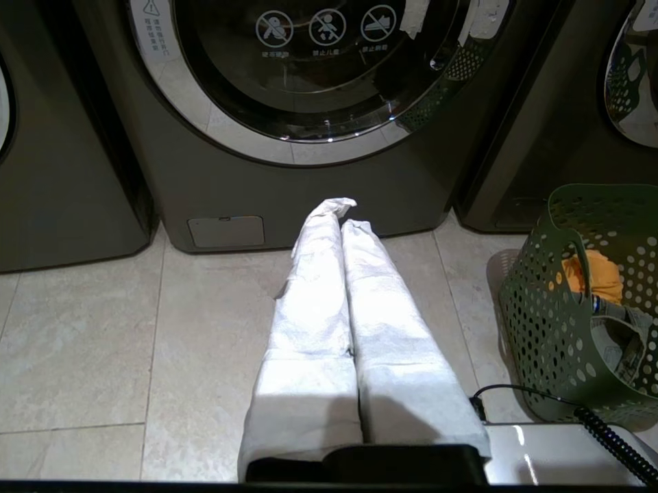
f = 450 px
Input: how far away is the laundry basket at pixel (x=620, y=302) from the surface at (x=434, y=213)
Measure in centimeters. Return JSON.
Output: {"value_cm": 42.0}
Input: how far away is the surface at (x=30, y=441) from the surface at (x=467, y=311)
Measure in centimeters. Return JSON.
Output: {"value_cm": 93.5}
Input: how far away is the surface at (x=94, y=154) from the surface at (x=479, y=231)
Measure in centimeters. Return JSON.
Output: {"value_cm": 88.8}
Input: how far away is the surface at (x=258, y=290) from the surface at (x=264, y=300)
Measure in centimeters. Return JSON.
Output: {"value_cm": 2.9}
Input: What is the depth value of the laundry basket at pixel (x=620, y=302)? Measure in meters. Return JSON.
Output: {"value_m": 0.958}
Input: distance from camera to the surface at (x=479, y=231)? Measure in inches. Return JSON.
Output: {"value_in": 45.1}
